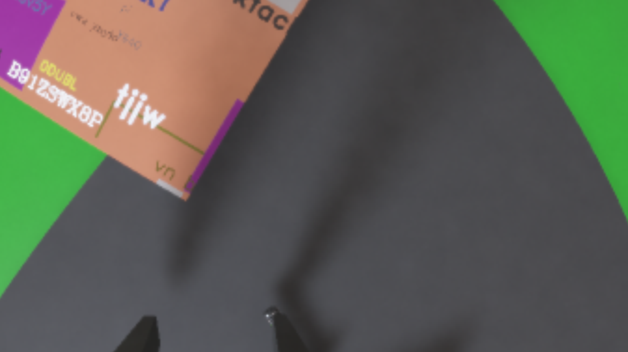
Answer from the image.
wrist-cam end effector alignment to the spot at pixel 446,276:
7.8 centimeters right, 1.0 centimeters up
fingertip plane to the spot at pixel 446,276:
0.8 centimeters
